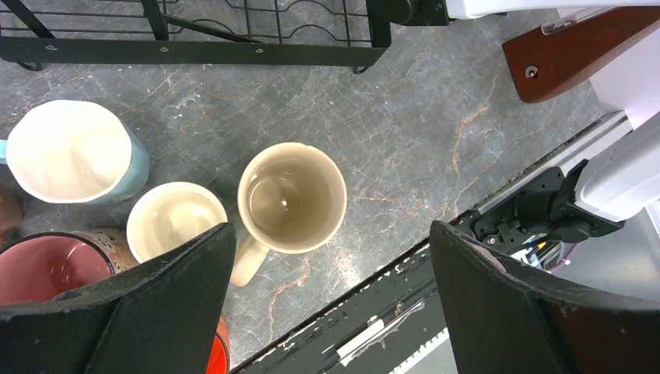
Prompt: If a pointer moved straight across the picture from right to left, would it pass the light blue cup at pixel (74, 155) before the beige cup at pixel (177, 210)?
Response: no

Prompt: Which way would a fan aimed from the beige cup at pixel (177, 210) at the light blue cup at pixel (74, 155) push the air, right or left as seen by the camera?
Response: left

